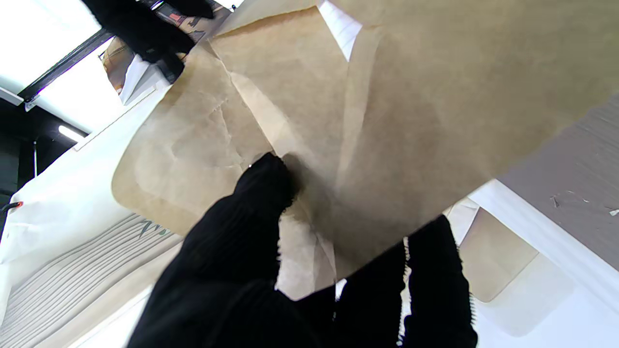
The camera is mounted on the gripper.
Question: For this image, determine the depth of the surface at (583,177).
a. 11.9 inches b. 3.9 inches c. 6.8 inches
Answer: a

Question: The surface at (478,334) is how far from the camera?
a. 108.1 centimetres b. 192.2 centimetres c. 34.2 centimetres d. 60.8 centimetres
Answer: c

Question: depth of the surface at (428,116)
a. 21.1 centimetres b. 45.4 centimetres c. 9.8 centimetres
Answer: c

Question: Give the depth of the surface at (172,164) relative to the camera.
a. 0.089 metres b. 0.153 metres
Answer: b

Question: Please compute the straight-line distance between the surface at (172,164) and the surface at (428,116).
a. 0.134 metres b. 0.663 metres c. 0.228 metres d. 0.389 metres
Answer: a

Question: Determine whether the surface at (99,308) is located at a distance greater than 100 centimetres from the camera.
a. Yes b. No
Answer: b

